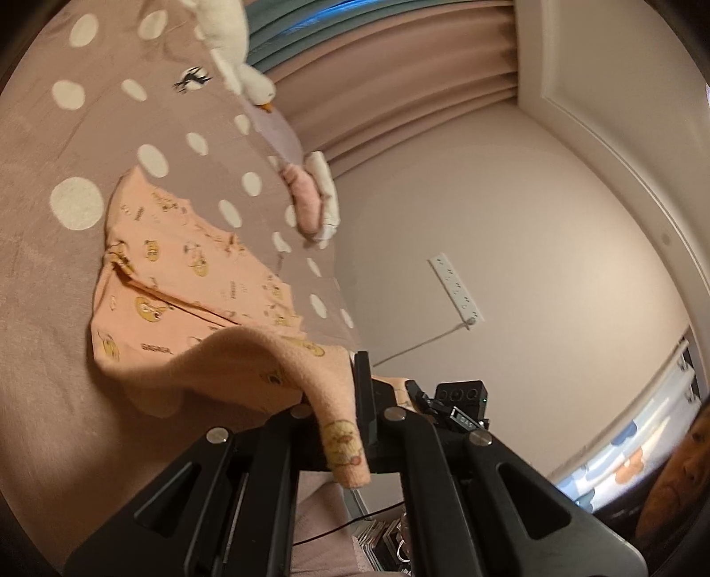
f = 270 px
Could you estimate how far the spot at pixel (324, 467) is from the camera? Roughly 72 mm.
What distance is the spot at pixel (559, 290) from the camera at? That's 1084 mm.
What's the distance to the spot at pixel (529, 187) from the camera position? Somewhere near 1297 mm.
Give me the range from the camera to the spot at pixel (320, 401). Depth: 78 mm.
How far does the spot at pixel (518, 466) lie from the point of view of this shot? It's about 53 mm away.
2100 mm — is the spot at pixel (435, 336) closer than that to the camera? yes
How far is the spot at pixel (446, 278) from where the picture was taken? Roughly 1300 mm.
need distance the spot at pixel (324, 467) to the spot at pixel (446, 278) About 1317 mm.
